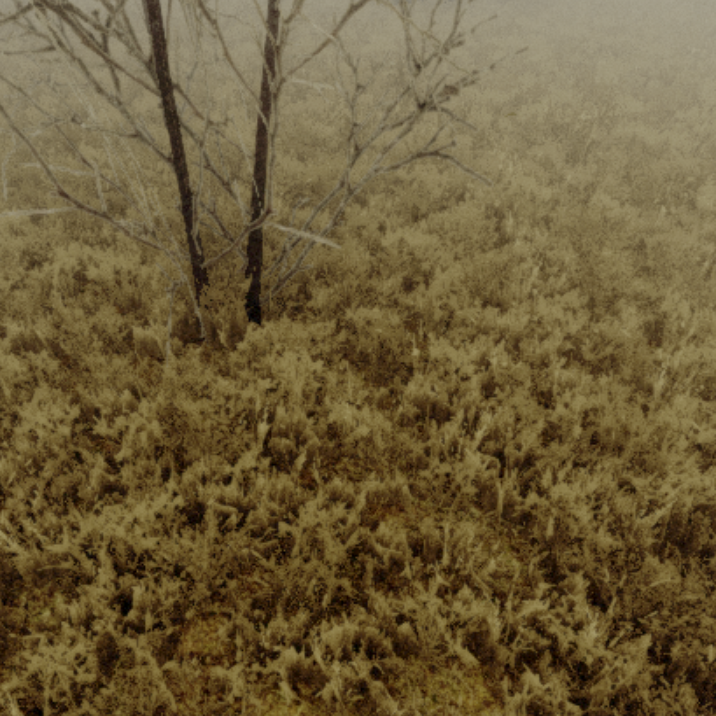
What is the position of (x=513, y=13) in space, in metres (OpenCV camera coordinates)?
(4.46, -10.14, 17.51)

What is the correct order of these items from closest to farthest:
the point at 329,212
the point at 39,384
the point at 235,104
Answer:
the point at 39,384, the point at 329,212, the point at 235,104

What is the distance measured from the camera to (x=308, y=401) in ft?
14.4

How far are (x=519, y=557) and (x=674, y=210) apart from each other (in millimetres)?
5261

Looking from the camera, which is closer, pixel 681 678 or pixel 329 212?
pixel 681 678

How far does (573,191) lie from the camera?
314 inches

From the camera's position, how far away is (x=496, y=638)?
2.99m

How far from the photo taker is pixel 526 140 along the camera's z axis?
9.48 meters

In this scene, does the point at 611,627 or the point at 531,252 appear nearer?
the point at 611,627

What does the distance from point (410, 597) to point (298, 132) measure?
284 inches

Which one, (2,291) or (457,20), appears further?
(2,291)

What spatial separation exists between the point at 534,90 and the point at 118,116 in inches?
282

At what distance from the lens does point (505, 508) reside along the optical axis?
3.90m

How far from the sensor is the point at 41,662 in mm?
2572

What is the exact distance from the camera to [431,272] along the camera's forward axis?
6035 millimetres

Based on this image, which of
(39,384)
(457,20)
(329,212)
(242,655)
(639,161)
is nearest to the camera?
(242,655)

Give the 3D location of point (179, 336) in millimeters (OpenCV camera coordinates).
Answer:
(-1770, -200, 5333)

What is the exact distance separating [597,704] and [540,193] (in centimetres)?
550

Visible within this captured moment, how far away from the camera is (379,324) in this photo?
4.94 m

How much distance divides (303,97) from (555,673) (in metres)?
10.5

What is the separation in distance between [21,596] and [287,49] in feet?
45.4

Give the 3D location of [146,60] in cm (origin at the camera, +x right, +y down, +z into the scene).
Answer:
(-153, -212, 392)

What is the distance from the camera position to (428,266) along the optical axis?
5.80 meters
